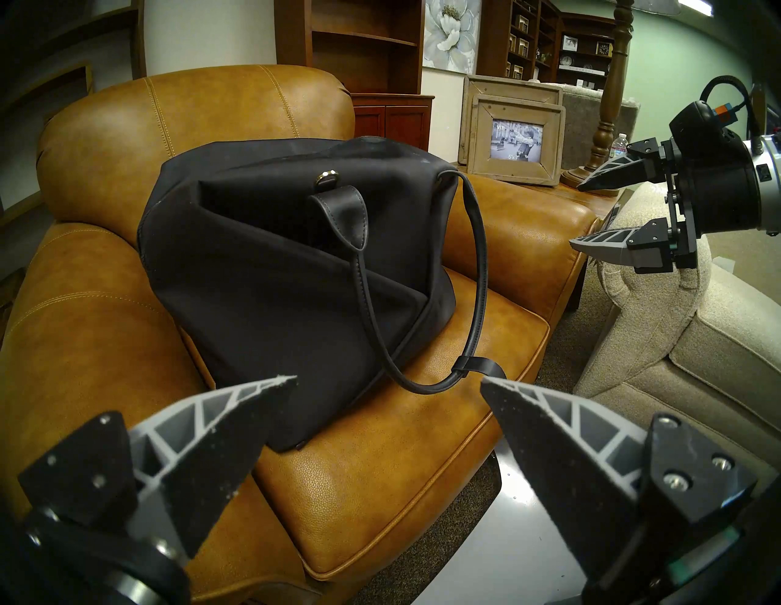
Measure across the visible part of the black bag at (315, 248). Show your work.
True size ≈ 30.1 cm
Edges: (279, 139), (363, 393)
Apparent size = √((363 − 279)² + (393 − 139)²) = 268 px
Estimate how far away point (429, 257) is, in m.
0.335
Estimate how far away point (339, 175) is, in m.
0.232
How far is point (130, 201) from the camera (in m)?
0.484
